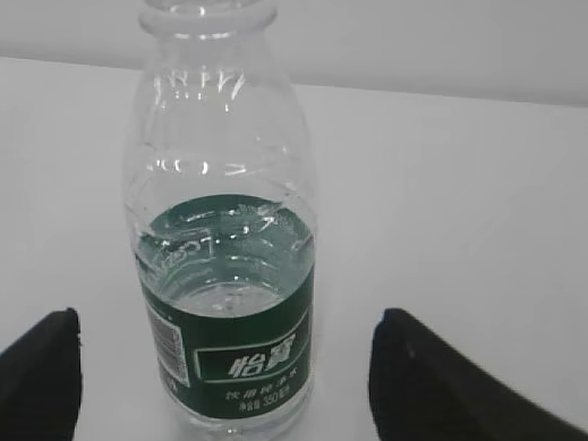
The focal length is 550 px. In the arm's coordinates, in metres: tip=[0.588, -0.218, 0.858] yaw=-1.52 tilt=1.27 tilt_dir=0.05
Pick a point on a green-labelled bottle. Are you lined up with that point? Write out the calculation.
Green-labelled bottle: at (228, 347)
Going straight down, the gripper lands: below the picture
Offset right in the picture: about 0.002 m
Offset up in the picture: about 0.028 m
Picture right, in the arm's axes = (cos(yaw), sin(yaw)) = (cos(-1.52), sin(-1.52)) = (0.051, -0.999)
Picture up, in the arm's axes = (-sin(yaw), cos(yaw)) = (0.999, 0.051)
Move = offset right * picture right + offset up * picture up = 0.002 * (0.051, -0.999) + 0.028 * (0.999, 0.051) = (0.028, -0.001) m
Goal = tip + move = (0.588, -0.218) + (0.028, -0.001) = (0.616, -0.219) m
Distance to move = sqrt(0.028^2 + (-0.001)^2) = 0.028 m
Lined up (within 0.02 m)? 0.028 >= 0.02, so no
